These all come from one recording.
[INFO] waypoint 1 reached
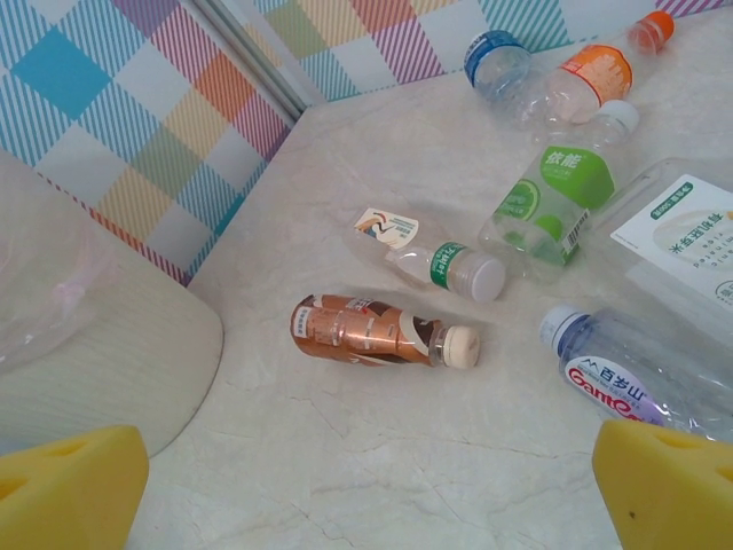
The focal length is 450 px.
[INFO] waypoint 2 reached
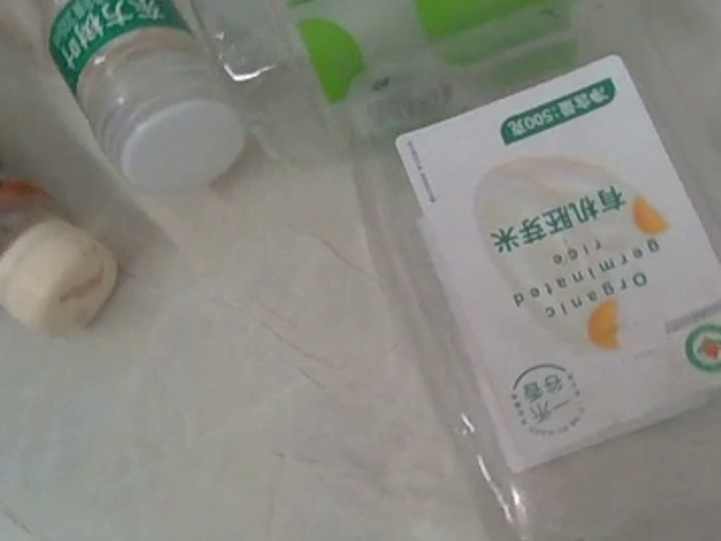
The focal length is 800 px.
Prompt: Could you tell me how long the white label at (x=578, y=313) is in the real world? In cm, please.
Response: About 8.7 centimetres.

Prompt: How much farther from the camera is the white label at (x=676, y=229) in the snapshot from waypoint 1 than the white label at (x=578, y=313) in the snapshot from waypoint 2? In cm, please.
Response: 8.4 centimetres.

